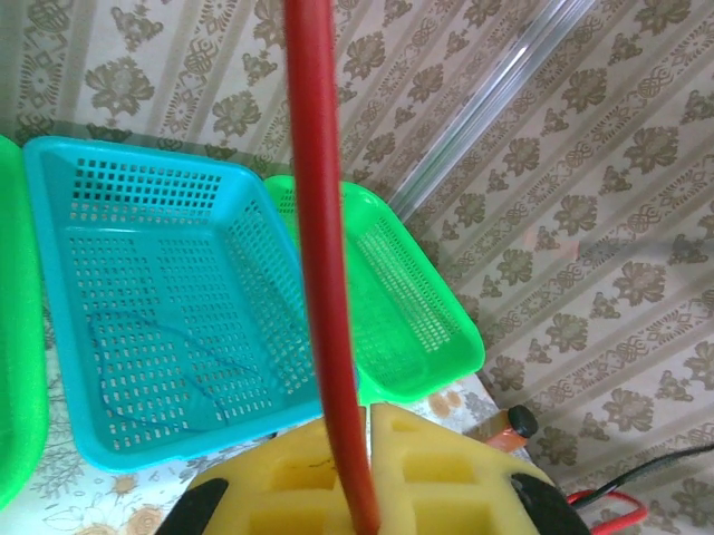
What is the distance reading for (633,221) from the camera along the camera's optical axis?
2.104 feet

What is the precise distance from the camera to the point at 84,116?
48.0cm

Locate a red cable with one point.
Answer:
(321, 279)

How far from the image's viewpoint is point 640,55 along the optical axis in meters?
0.627

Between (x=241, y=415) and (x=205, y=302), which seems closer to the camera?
(x=241, y=415)

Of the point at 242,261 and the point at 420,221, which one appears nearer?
the point at 242,261

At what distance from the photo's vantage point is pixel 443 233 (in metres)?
0.879

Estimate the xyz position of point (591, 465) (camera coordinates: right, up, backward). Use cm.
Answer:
(37.1, -31.7, -69.1)

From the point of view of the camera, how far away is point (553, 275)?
0.727 metres

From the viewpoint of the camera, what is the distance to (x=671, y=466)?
0.617m

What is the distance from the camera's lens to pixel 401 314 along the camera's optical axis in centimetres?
73.7

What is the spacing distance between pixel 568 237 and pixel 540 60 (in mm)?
303

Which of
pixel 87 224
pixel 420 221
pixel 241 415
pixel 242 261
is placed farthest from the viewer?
pixel 420 221

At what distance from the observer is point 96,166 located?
47.5 cm

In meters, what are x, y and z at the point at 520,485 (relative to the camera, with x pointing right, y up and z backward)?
(0.022, -0.031, -0.061)

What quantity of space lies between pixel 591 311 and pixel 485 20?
0.478m

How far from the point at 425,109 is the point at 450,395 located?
480 mm

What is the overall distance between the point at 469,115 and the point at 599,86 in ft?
0.704
